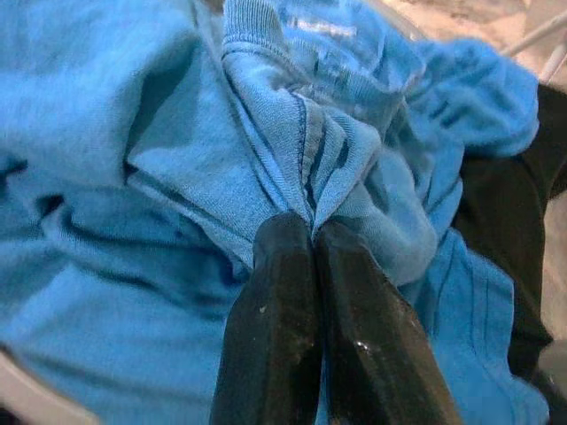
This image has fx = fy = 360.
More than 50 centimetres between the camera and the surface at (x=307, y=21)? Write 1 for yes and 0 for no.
0
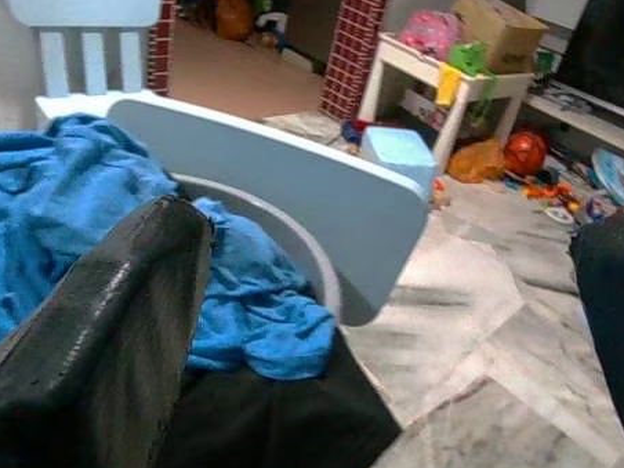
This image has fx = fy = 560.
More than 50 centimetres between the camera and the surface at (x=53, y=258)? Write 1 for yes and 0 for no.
0
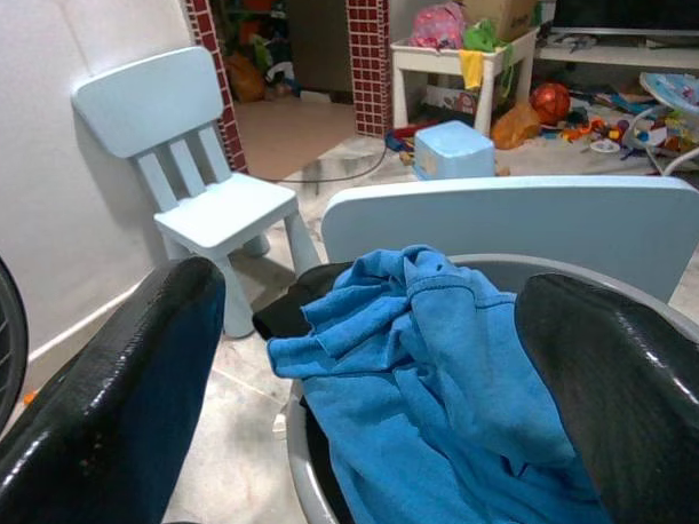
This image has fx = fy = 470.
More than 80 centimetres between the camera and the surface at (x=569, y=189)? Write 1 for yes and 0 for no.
0
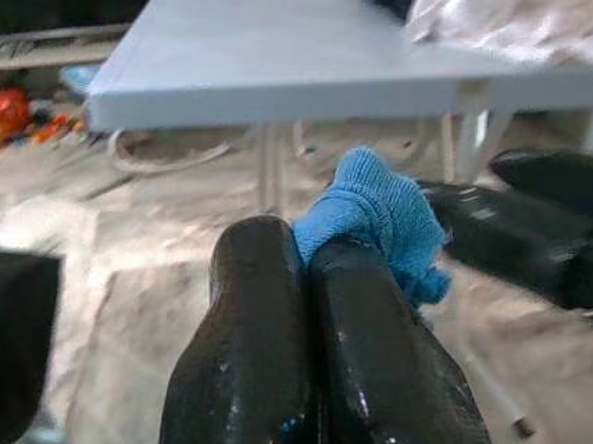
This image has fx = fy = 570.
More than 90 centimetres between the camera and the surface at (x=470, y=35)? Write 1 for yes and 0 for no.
0
